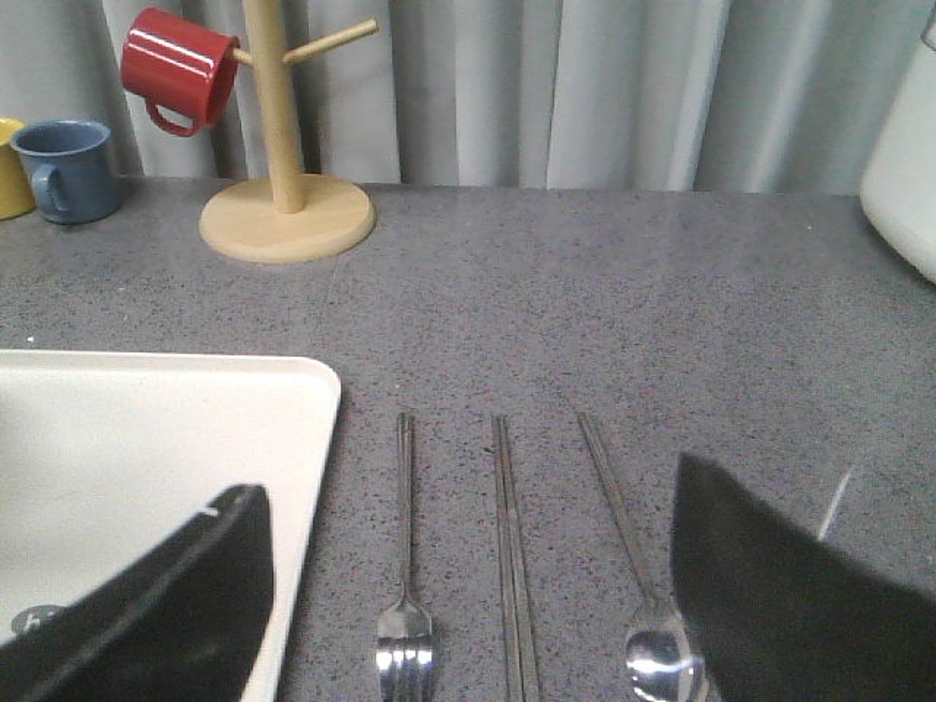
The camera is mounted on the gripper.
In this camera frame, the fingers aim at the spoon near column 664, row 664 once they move down.
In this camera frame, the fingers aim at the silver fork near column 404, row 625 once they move down.
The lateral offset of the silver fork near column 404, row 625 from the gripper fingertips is three centimetres left.
